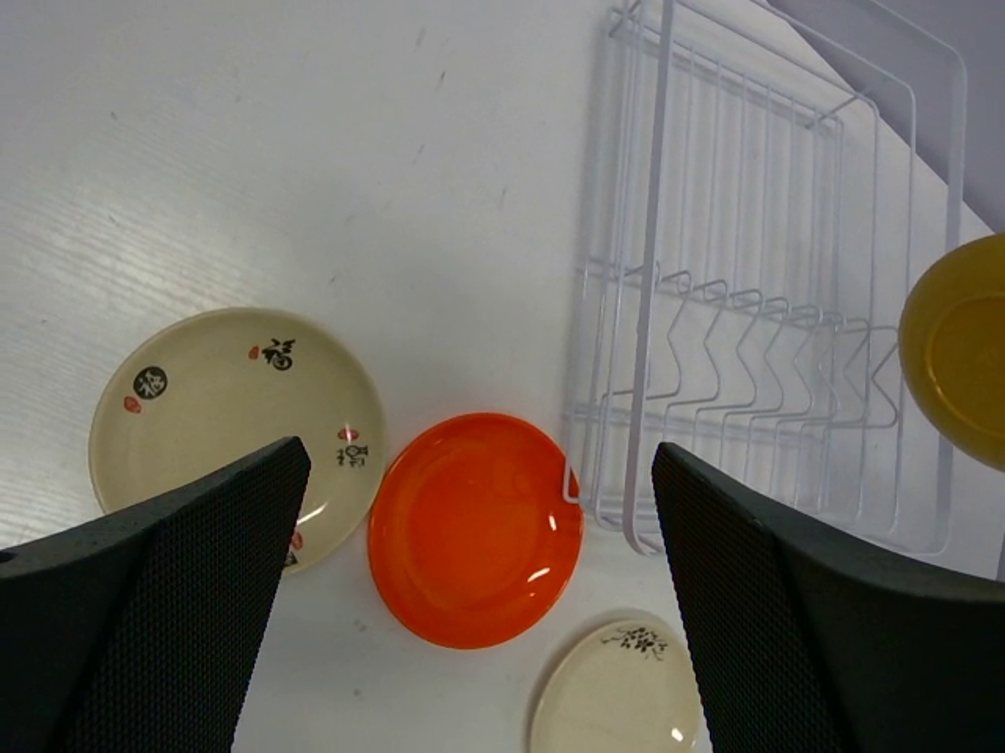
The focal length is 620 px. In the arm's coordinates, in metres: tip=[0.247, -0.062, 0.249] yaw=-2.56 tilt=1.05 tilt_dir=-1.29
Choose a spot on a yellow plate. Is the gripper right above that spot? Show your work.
Yellow plate: at (953, 309)
Spot straight below the gripper: (307, 441)
Offset right in the image ≈ 0.367 m
Offset up in the image ≈ 0.089 m
Image right, in the arm's axes = (cos(yaw), sin(yaw)) = (cos(-2.56), sin(-2.56)) = (-0.836, -0.549)
Image up, in the arm's axes = (-sin(yaw), cos(yaw)) = (0.549, -0.836)
Move = offset right · image right + offset up · image up = 0.367 · (-0.836, -0.549) + 0.089 · (0.549, -0.836) = (-0.258, -0.276) m
New position = tip + move = (0.247, -0.062) + (-0.258, -0.276) = (-0.011, -0.338) m
Length of the move = √((-0.258)² + (-0.276)²) = 0.378 m
Lined up (within 0.02 m)? 0.378 ≥ 0.02, so no
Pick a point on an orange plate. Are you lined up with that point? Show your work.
Orange plate: at (476, 534)
Spot straight below the gripper: (307, 441)
Offset right in the image ≈ 0.109 m
Offset up in the image ≈ -0.058 m
Image right, in the arm's axes = (cos(yaw), sin(yaw)) = (cos(-2.56), sin(-2.56)) = (-0.836, -0.549)
Image up, in the arm's axes = (-sin(yaw), cos(yaw)) = (0.549, -0.836)
Move = offset right · image right + offset up · image up = 0.109 · (-0.836, -0.549) + (-0.058) · (0.549, -0.836) = (-0.123, -0.011) m
New position = tip + move = (0.247, -0.062) + (-0.123, -0.011) = (0.124, -0.073) m
Length of the move = √((-0.123)² + (-0.011)²) = 0.123 m
Lined up (within 0.02 m)? 0.123 ≥ 0.02, so no
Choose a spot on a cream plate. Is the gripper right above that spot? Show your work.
Cream plate: at (231, 380)
Spot straight below the gripper: (307, 441)
Offset right in the image ≈ -0.043 m
Offset up in the image ≈ 0.033 m
Image right, in the arm's axes = (cos(yaw), sin(yaw)) = (cos(-2.56), sin(-2.56)) = (-0.836, -0.549)
Image up, in the arm's axes = (-sin(yaw), cos(yaw)) = (0.549, -0.836)
Move = offset right · image right + offset up · image up = -0.043 · (-0.836, -0.549) + 0.033 · (0.549, -0.836) = (0.054, -0.004) m
New position = tip + move = (0.247, -0.062) + (0.054, -0.004) = (0.301, -0.066) m
Length of the move = √(0.054² + (-0.004)²) = 0.054 m
Lined up (within 0.02 m)? 0.054 ≥ 0.02, so no
